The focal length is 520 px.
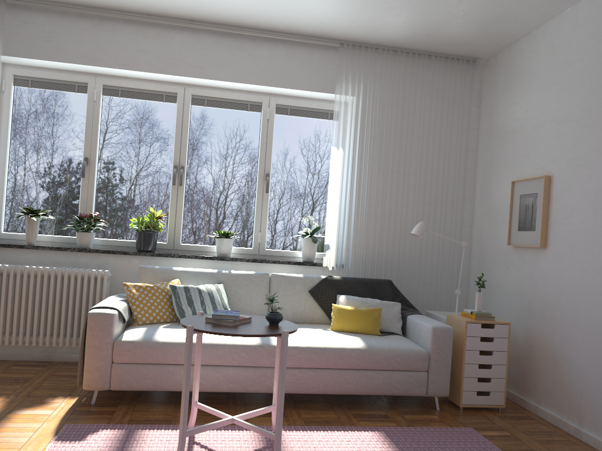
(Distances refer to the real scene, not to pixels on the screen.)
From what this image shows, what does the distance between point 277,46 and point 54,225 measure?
8.13 ft

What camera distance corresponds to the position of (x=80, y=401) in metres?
3.33

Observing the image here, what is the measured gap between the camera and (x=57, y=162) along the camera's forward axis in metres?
4.51

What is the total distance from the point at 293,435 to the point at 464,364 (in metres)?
1.40

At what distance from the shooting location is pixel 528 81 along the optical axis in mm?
4140

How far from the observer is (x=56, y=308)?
160 inches

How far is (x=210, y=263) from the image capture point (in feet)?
14.7

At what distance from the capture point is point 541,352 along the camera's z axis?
3.74 meters

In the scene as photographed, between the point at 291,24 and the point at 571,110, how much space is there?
2257 mm

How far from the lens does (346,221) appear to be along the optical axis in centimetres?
458

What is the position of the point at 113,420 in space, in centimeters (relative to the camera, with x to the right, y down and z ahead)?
(-110, 109, 305)

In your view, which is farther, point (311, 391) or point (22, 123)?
point (22, 123)

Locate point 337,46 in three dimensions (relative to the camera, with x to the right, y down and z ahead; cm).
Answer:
(33, -168, 465)

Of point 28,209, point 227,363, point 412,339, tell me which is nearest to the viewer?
point 227,363

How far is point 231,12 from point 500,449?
365 cm

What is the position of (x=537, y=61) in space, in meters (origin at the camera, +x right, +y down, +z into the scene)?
(1.83, -1.34, 4.03)

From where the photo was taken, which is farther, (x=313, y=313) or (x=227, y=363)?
(x=313, y=313)

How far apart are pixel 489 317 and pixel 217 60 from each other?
3.04m

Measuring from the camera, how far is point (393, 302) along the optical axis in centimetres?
416

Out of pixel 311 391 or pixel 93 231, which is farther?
pixel 93 231

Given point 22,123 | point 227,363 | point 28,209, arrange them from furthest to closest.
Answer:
point 22,123 → point 28,209 → point 227,363

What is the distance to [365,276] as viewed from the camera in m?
4.61

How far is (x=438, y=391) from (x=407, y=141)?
219cm
